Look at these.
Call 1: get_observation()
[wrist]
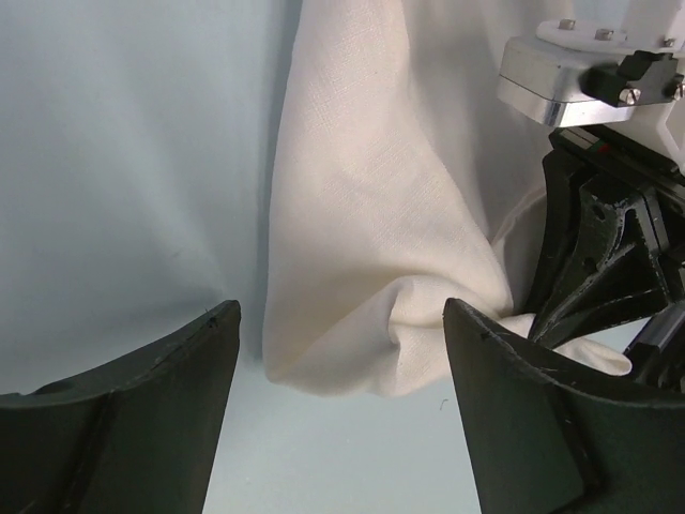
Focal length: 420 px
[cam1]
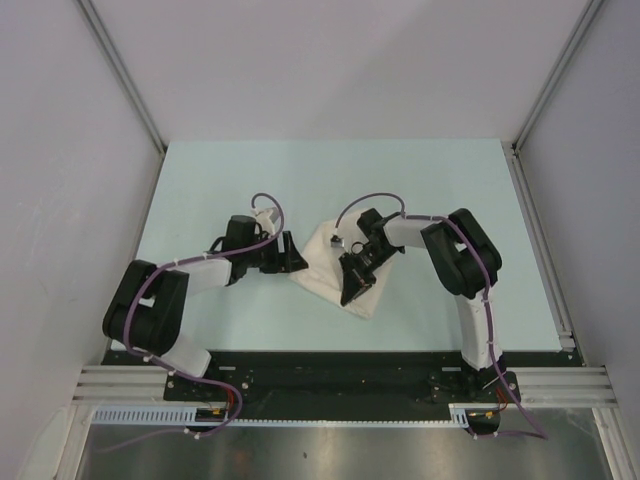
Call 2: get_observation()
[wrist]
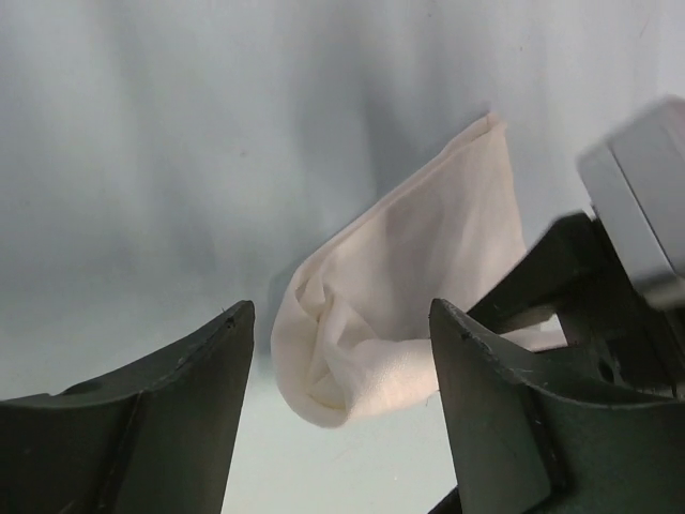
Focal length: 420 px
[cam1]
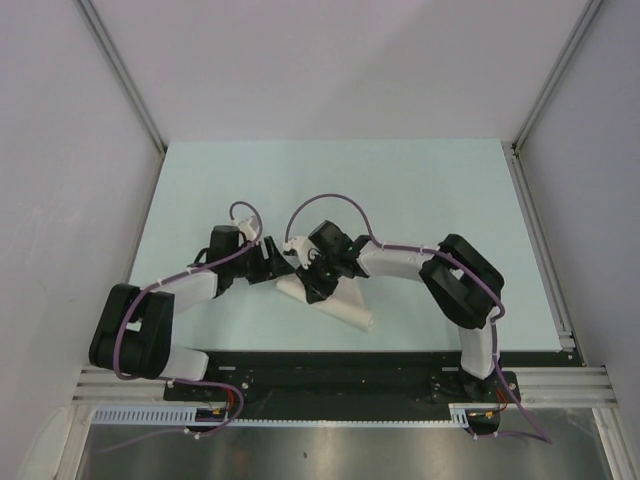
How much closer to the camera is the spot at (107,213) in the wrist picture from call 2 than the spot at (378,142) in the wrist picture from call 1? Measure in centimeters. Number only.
4.4

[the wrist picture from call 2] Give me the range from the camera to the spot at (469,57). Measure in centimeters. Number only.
24.1

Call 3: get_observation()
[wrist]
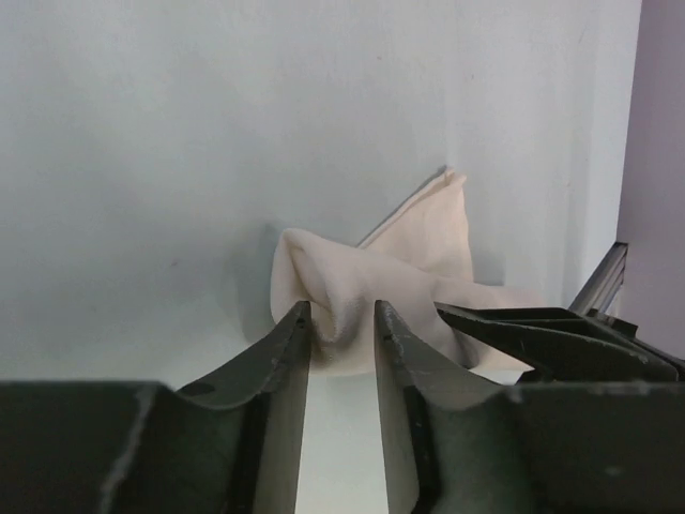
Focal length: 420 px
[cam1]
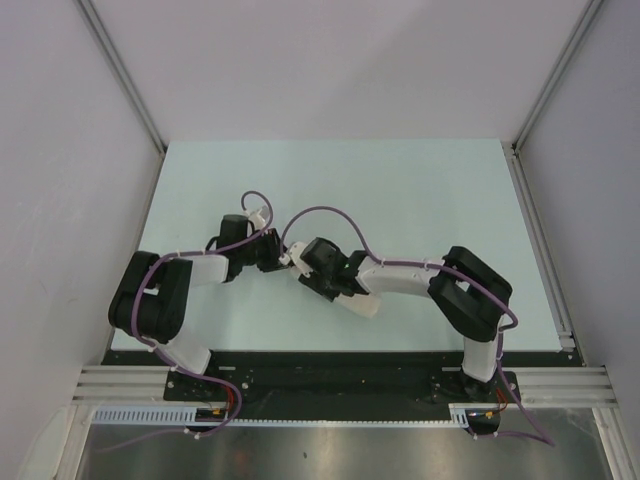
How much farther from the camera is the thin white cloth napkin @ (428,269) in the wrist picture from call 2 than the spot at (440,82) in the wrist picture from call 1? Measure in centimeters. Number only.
3.8

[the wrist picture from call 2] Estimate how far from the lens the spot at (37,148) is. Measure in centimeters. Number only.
12.3

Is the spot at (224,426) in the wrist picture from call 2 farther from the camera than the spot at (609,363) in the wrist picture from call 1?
No

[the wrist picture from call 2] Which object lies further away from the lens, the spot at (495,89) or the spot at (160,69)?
spot at (495,89)

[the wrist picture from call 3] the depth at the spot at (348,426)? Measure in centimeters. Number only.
21.9

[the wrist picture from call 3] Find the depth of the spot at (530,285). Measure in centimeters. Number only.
39.4

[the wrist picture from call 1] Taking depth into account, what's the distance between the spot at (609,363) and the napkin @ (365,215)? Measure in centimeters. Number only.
21.4

